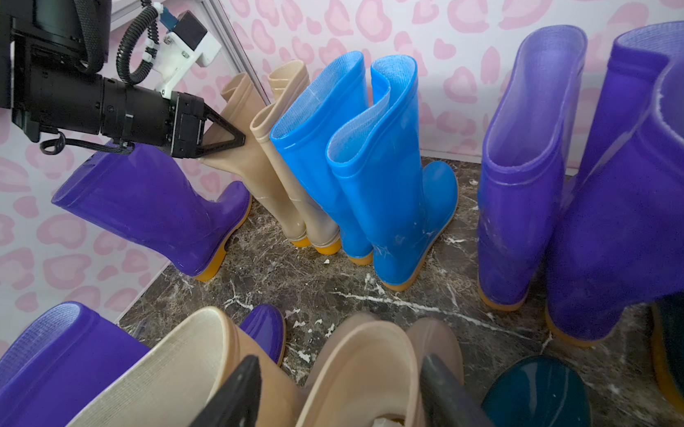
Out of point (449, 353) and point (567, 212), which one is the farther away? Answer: Point (449, 353).
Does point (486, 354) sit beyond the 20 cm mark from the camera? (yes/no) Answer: Yes.
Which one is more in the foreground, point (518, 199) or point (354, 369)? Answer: Point (354, 369).
